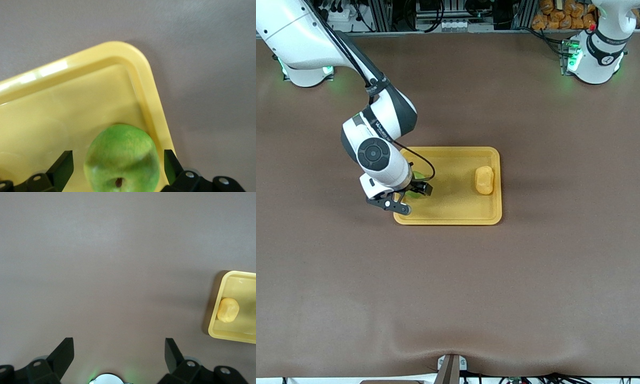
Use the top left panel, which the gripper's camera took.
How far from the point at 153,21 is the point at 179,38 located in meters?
0.034

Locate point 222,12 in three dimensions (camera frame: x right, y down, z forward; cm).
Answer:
(9.9, -8.9, 16.2)

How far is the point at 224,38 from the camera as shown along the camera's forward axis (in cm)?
17.0

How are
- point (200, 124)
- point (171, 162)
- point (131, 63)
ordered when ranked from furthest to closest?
1. point (200, 124)
2. point (131, 63)
3. point (171, 162)

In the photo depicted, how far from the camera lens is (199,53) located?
175mm

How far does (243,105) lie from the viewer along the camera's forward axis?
191mm

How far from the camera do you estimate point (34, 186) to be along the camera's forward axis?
96 mm

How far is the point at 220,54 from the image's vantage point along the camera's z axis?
174mm

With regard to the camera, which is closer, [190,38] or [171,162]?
[171,162]

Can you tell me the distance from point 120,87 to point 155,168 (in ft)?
0.311

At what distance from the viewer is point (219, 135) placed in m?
0.204

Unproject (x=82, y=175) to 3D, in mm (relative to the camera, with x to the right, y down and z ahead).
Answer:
(-68, 117, 227)

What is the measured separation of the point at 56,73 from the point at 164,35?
12.3 centimetres

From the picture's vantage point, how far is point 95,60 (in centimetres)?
15.3

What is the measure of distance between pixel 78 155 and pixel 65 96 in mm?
87

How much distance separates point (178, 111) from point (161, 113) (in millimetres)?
44

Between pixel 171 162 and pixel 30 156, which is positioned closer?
pixel 171 162

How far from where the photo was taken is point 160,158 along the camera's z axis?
19.1 cm

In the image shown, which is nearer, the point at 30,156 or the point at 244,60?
the point at 244,60

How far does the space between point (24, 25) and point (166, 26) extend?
15.9 centimetres

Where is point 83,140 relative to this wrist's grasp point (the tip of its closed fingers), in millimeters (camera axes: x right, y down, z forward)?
(-50, 0, 45)

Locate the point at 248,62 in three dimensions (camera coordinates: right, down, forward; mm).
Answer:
(137, -39, 176)

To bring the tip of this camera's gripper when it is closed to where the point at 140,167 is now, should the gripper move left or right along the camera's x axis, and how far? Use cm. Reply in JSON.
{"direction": "right", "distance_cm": 2.1}

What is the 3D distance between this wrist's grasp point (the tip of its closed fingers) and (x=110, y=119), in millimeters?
47

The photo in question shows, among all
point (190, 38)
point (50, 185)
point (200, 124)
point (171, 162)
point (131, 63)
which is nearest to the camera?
point (50, 185)

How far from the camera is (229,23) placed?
0.541 feet

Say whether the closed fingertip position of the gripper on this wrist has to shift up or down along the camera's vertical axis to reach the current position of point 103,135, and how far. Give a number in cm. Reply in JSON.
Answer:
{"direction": "up", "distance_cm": 1.9}
